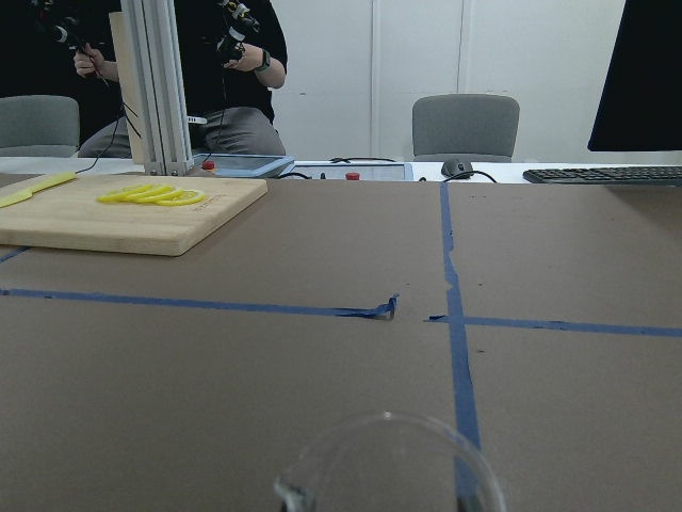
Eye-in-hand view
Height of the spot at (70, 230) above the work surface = 17 mm
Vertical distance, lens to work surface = 165 mm
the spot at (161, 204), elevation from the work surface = 19 mm
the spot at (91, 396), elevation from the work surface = 0 mm
